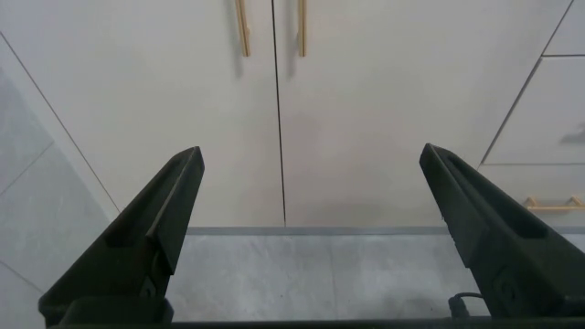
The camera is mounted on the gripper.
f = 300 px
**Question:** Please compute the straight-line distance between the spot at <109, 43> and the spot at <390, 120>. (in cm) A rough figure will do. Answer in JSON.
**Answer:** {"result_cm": 46}

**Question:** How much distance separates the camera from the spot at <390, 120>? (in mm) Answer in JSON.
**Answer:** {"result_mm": 521}

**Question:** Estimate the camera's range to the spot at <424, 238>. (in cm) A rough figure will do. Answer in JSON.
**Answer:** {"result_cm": 82}

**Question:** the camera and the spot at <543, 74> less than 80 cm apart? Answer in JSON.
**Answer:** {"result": true}

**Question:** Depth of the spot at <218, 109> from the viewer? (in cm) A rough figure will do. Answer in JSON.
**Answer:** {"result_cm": 50}

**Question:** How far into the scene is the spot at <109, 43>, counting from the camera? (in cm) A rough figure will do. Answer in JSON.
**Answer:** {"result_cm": 43}

